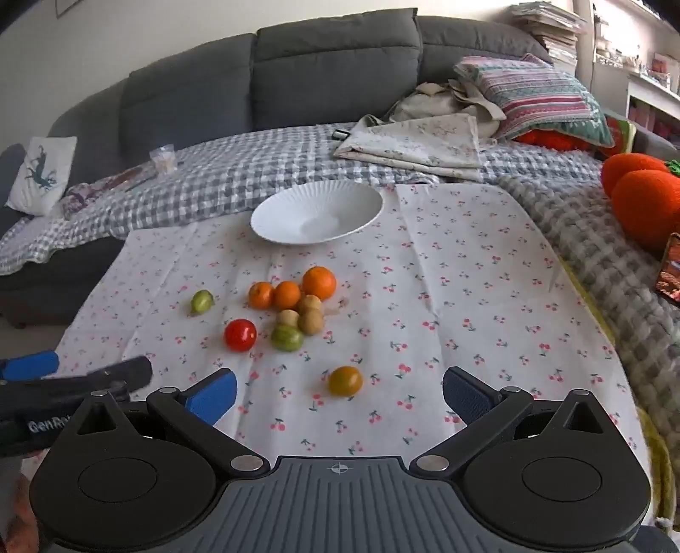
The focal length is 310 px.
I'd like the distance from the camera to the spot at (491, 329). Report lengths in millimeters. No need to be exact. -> 316 mm
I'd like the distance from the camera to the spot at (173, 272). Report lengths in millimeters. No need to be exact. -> 426 mm
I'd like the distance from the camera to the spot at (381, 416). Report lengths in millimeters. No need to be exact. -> 254 mm
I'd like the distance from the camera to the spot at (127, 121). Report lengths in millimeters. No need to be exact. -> 893 mm
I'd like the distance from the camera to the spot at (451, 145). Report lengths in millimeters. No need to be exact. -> 625 mm
